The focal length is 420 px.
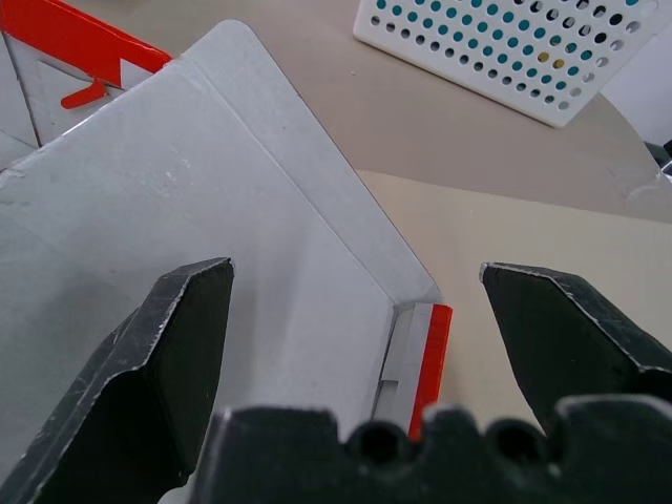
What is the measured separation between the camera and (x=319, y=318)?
0.154 metres

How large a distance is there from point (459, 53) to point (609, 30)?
10.2 cm

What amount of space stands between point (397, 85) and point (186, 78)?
231 millimetres

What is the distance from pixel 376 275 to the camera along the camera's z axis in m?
0.181

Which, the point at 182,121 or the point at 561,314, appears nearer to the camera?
the point at 561,314

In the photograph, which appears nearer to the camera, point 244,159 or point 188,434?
point 188,434

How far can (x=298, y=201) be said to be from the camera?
0.495 ft

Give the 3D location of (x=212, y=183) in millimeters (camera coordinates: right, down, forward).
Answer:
(-33, -19, 116)

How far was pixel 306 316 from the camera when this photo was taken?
0.485 feet

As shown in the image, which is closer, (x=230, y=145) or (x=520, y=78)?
(x=230, y=145)

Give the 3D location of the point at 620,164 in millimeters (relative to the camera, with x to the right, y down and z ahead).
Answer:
(247, -74, 352)

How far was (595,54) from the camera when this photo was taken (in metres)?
0.302

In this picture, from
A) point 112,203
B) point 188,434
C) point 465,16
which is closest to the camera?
point 188,434

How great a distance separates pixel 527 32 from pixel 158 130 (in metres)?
0.300

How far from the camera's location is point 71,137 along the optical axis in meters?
0.089

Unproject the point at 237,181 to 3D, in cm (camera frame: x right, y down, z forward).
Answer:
(-2.8, -2.1, 12.3)

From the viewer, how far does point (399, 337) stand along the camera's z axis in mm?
178

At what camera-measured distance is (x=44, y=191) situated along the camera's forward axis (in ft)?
0.276

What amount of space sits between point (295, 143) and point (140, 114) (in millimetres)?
56

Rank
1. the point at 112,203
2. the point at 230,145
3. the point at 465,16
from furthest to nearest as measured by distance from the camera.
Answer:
the point at 465,16, the point at 230,145, the point at 112,203

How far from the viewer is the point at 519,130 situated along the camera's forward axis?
1.082 feet

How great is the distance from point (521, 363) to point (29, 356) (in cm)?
9.9

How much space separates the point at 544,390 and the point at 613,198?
0.980 ft
